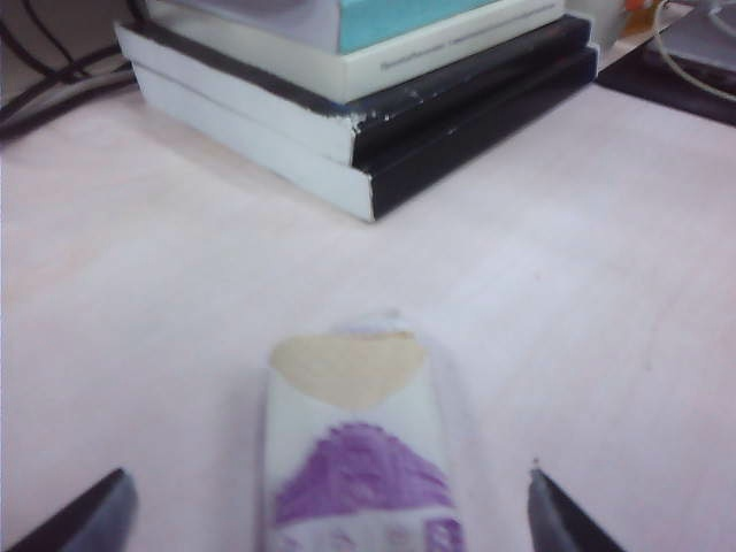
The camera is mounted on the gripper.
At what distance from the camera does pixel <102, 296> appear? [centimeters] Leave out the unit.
21.8
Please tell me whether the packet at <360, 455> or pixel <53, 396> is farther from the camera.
pixel <53, 396>
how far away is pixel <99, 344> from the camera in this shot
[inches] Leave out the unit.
7.8
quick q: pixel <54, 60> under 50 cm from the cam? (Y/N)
Y
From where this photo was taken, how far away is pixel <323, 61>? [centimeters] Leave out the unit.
25.4
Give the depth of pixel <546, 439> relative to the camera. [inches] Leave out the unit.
7.1
